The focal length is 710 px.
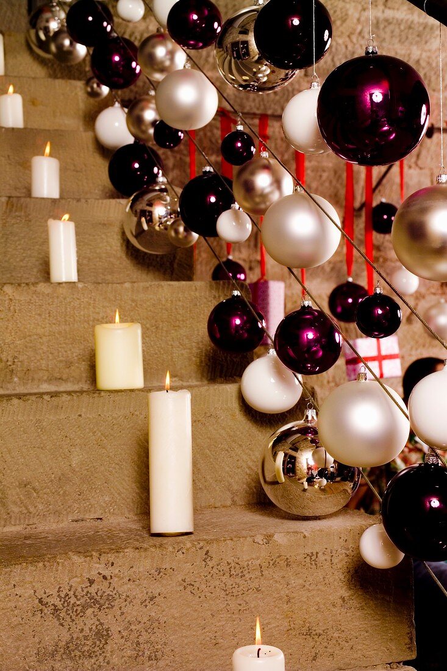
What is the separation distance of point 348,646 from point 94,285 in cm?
68

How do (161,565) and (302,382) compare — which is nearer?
(161,565)

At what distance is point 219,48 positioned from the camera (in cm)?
103

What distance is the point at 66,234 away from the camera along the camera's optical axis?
127cm

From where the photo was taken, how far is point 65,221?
4.17ft

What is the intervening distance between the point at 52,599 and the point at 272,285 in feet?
3.49

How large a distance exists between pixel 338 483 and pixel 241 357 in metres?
0.37

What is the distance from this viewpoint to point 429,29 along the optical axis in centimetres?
214

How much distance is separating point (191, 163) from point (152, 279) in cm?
46

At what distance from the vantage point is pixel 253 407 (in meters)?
1.09

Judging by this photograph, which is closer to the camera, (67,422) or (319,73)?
(67,422)

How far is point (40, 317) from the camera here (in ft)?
3.87

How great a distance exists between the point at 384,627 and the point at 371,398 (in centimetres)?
35

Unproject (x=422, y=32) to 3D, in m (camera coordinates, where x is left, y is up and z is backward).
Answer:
(-0.60, 0.91, -2.14)

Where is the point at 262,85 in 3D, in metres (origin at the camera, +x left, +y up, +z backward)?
(-0.06, 0.35, -1.00)

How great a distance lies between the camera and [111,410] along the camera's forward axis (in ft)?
3.49

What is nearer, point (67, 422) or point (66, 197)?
point (67, 422)

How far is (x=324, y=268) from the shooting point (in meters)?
2.11

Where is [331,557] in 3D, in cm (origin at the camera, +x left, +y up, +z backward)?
(-14, -29, -93)

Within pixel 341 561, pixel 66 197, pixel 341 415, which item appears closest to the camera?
pixel 341 415

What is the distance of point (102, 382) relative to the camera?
111 cm

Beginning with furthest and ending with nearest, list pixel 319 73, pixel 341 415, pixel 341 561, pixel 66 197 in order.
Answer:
pixel 319 73
pixel 66 197
pixel 341 561
pixel 341 415

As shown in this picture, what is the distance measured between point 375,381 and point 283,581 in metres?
0.29
